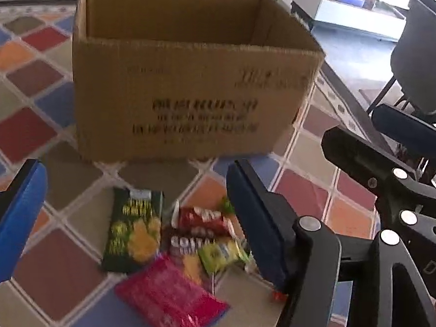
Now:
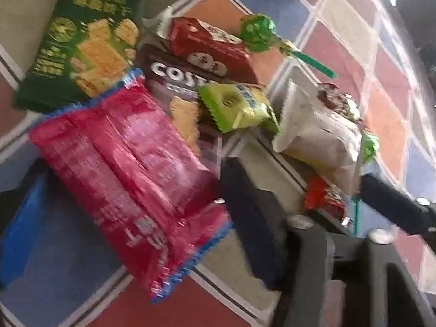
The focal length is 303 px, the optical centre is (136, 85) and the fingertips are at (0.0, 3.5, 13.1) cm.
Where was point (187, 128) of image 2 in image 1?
[193, 270]
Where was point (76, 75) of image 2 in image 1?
[131, 253]
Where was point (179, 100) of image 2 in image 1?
[188, 256]
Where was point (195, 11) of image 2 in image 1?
[193, 196]
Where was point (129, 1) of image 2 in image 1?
[153, 204]
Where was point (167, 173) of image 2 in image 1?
[179, 296]
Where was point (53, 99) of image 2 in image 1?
[120, 267]
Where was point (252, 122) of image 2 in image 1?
[227, 264]
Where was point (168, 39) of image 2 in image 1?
[177, 224]
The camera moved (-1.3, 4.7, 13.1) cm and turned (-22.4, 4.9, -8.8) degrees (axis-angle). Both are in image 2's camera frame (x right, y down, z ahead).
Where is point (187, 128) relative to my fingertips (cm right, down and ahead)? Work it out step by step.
Match in image 1: (193, 270)
Lens distortion: too large to triangulate
Depth by eye ≈ 13.7 cm
Right of the camera = (x - centre x) × depth / focal length = (187 - 136) × 13.7 / 303 = 2.3 cm
Down from the camera = (y - centre y) × depth / focal length = (128 - 85) × 13.7 / 303 = 1.9 cm
Offset = (right, down, depth) - fingertips = (2.3, 1.9, 13.7) - (0.0, 3.5, 13.1) = (2.3, -1.6, 0.6) cm
If I closed now, would that point be between the fingertips? maybe
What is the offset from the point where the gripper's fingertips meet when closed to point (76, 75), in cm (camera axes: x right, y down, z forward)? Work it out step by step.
Match in image 1: (131, 253)
Lens distortion: too large to triangulate
Depth by eye ≈ 13.5 cm
Right of the camera = (x - centre x) × depth / focal length = (76 - 136) × 13.5 / 303 = -2.7 cm
Down from the camera = (y - centre y) × depth / focal length = (75 - 85) × 13.5 / 303 = -0.4 cm
Offset = (right, down, depth) - fingertips = (-2.7, -0.4, 13.5) - (0.0, 3.5, 13.1) = (-2.7, -3.9, 0.4) cm
If I closed now, would that point be between the fingertips? no
